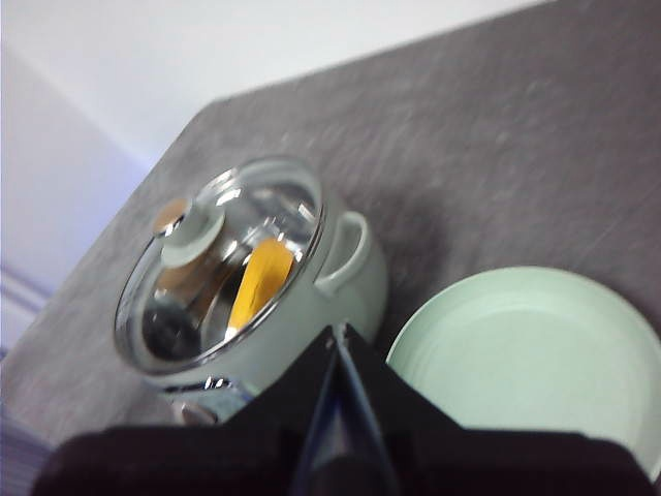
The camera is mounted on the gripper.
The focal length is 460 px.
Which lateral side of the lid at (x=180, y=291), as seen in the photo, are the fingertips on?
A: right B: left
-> A: right
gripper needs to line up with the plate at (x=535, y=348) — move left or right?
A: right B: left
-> A: right
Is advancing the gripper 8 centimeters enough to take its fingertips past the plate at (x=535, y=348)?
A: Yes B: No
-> B: No
